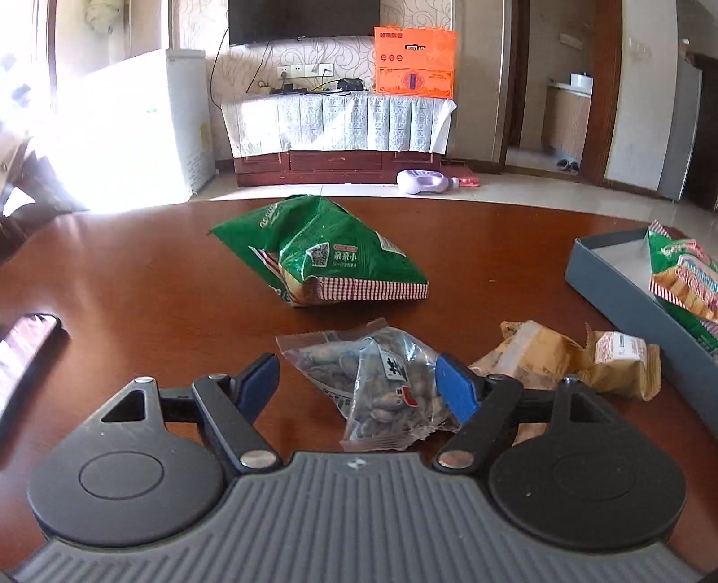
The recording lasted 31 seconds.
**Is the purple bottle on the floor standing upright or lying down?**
Lying on its side

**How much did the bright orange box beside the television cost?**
The photo doesn't show what the orange box cost.

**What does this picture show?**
A gripper faces a brown table with packaged snacks, a phone and a grey box on it, in a room with a television and a cloth-covered cabinet in the background.

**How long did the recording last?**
It lasted 31 seconds.

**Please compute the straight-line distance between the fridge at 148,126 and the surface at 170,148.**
Straight line: 0.19 meters.

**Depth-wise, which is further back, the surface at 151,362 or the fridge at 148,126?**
The more distant is the fridge at 148,126.

